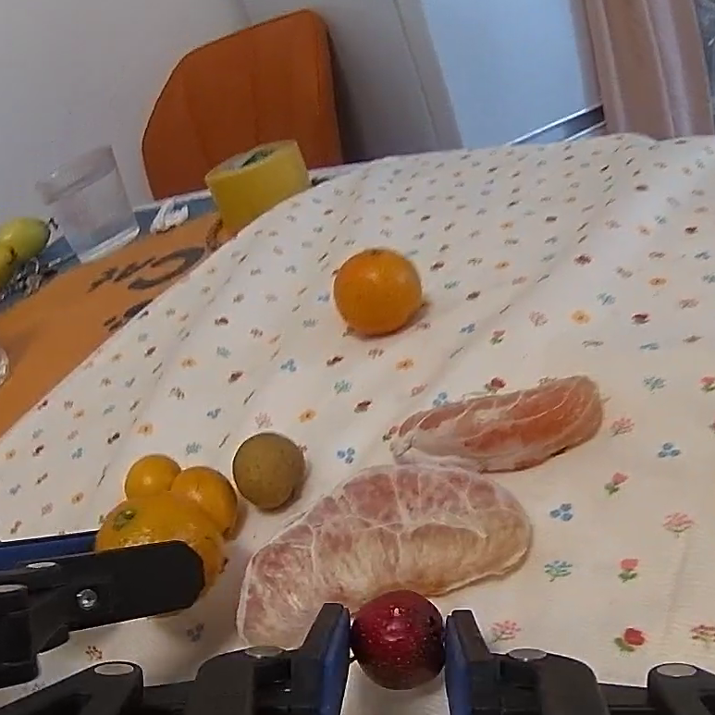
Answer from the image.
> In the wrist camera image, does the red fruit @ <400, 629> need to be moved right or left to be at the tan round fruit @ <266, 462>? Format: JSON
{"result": "left"}
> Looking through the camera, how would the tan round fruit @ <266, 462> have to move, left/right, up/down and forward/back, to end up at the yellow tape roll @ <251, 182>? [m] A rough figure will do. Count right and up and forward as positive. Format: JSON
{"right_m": -0.07, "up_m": 0.21, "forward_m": 0.26}
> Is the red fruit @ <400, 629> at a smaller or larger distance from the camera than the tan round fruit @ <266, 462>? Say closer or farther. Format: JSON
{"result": "closer"}
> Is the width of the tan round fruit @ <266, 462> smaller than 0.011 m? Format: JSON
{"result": false}
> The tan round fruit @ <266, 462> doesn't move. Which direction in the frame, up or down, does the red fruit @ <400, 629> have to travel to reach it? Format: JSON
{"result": "up"}
